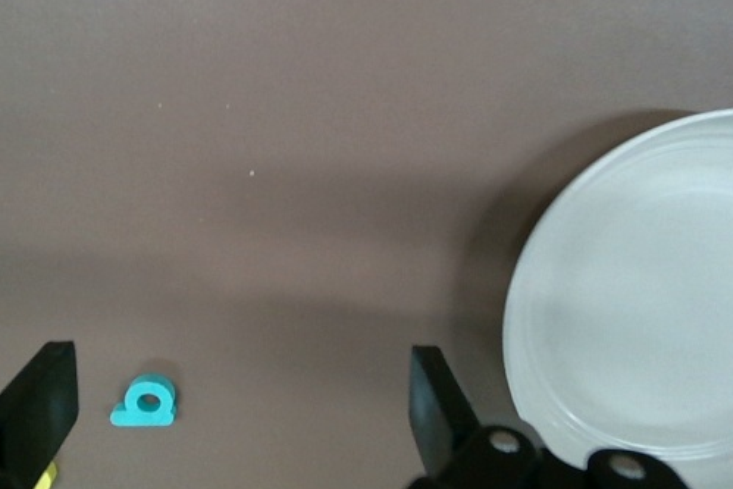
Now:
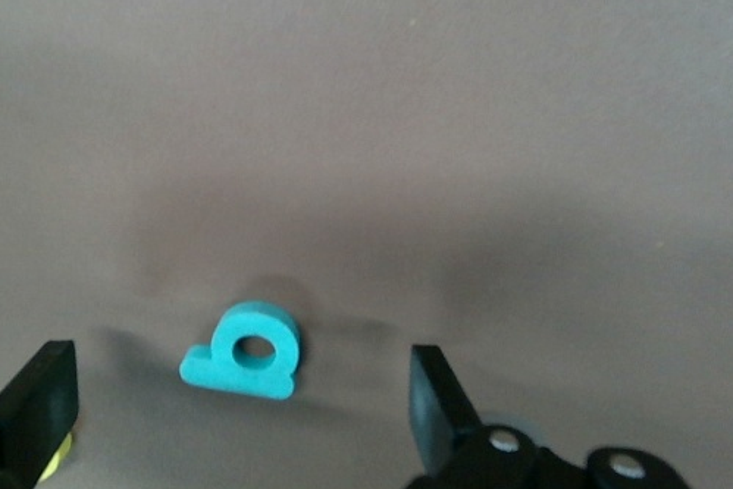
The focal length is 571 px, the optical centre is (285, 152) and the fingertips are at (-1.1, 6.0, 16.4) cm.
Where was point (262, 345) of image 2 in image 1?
[153, 398]
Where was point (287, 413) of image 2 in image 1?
[174, 432]
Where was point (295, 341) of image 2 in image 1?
[170, 394]
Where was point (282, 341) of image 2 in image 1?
[164, 396]
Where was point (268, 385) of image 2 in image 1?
[158, 419]
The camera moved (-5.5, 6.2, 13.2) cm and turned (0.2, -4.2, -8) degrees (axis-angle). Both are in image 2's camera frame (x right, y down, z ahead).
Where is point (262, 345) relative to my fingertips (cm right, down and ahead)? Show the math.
Same point in image 1: (153, 398)
Lens distortion: small
Without the rotation = (153, 398) rotated by (-0.2, 4.2, 8) degrees = (164, 379)
Parallax in x = 164 - 262 = -98 px
Pixels from centre = 164 - 285 = -121 px
Depth = (focal length * move right - pixels from centre * move ahead) / parallax = (571 * (-5.5) - (-121) * 13.2) / (-98) = (-3140.5 - (-1597.2)) / (-98) = -1543.3 / (-98) = 15.7 cm
Right of the camera = (x - centre x) * depth / focal length = (262 - 285) * 15.7 / 571 = -0.6 cm
Down from the camera = (y - centre y) * depth / focal length = (345 - 152) * 15.7 / 571 = 5.3 cm
From the fingertips = (right, down, depth) - fingertips = (-0.6, 5.3, 15.7) - (-1.1, 6.0, 16.4) = (0.5, -0.7, -0.7) cm
Is that point where the fingertips would close? yes
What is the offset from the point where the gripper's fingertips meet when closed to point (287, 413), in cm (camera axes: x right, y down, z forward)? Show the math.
Same point in image 1: (174, 432)
Lens distortion: small
Without the rotation = (174, 432) rotated by (-0.2, 4.2, 8) degrees = (179, 416)
Parallax in x = 179 - 287 = -108 px
Pixels from centre = 179 - 285 = -106 px
Depth = (focal length * move right - pixels from centre * move ahead) / parallax = (571 * (-5.5) - (-106) * 13.2) / (-108) = (-3140.5 - (-1399.2)) / (-108) = -1741.3 / (-108) = 16.1 cm
Right of the camera = (x - centre x) * depth / focal length = (287 - 285) * 16.1 / 571 = 0.1 cm
Down from the camera = (y - centre y) * depth / focal length = (413 - 152) * 16.1 / 571 = 7.4 cm
From the fingertips = (right, down, depth) - fingertips = (0.1, 7.4, 16.1) - (-1.1, 6.0, 16.4) = (1.2, 1.4, -0.3) cm
Is that point where the fingertips would close? maybe
